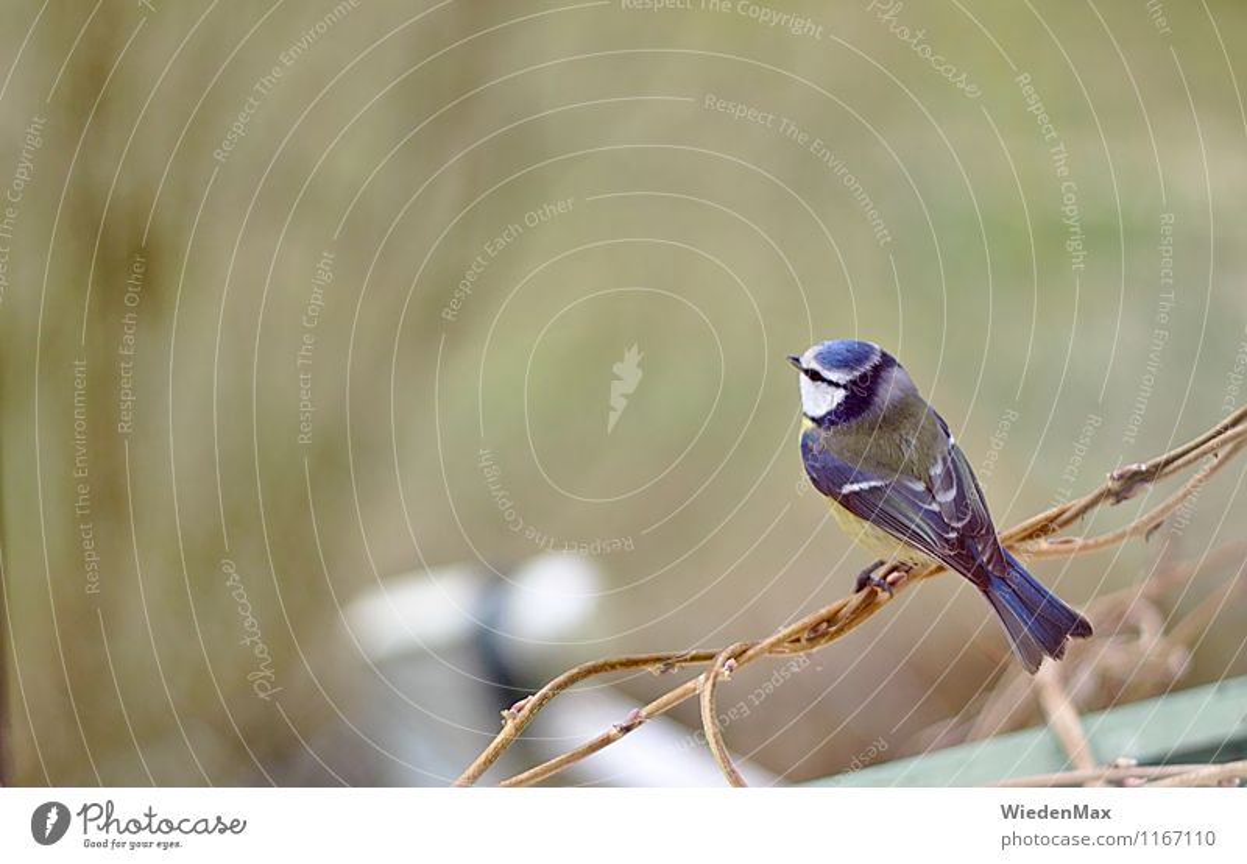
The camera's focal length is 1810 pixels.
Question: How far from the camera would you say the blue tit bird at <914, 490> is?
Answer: 47.6 centimetres from the camera.

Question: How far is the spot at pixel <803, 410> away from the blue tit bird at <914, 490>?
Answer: The distance is about 3.7 centimetres.

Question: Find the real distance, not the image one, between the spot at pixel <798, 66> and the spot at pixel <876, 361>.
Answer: 9.5 centimetres or so.

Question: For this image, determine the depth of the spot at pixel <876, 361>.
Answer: About 48.5 centimetres from the camera.

